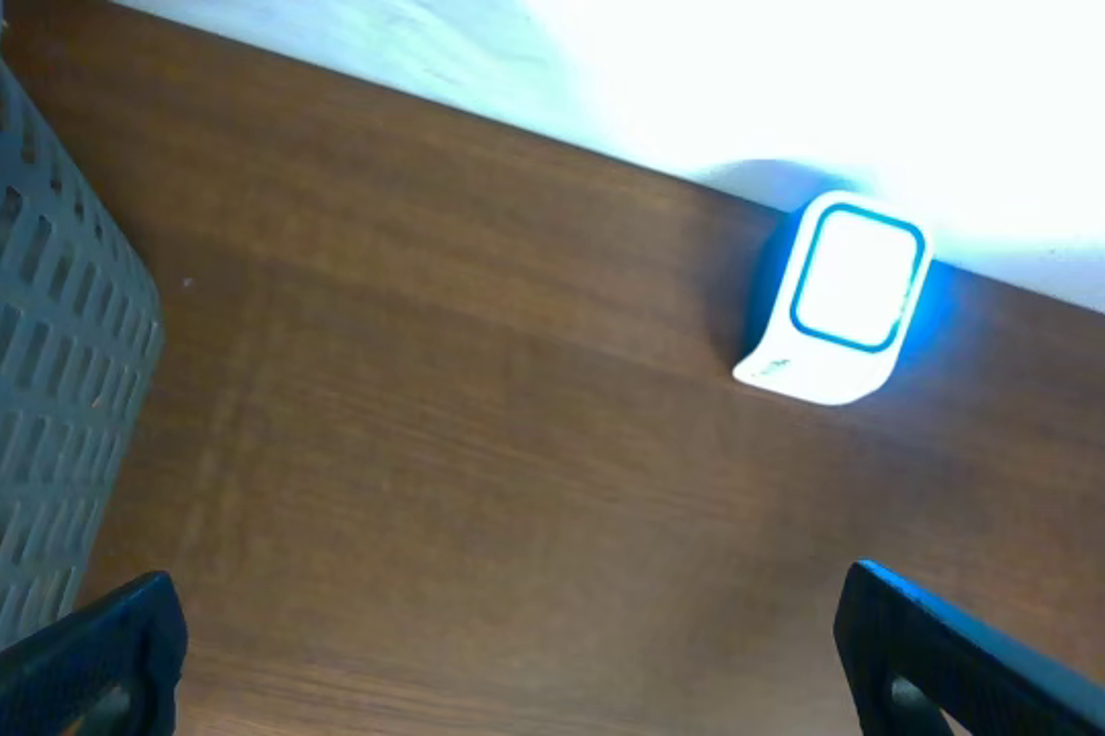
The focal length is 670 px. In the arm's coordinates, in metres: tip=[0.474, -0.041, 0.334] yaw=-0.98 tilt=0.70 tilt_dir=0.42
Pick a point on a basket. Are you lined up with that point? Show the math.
Basket: at (11, 328)
Going straight down, the gripper lands at: (435, 543)
Offset right in the picture ≈ -0.171 m
Offset up in the picture ≈ 0.083 m
Picture right, in the arm's axes = (cos(yaw), sin(yaw)) = (cos(-0.98), sin(-0.98)) = (0.557, -0.830)
Picture up, in the arm's axes = (-sin(yaw), cos(yaw)) = (0.830, 0.557)
Move = offset right · picture right + offset up · picture up = -0.171 · (0.557, -0.830) + 0.083 · (0.830, 0.557) = (-0.026, 0.188) m
Goal = tip + move = (0.474, -0.041) + (-0.026, 0.188) = (0.448, 0.147) m
Length of the move = √((-0.026)² + 0.188²) = 0.190 m
Lined up (within 0.02 m)? 0.190 ≥ 0.02, so no
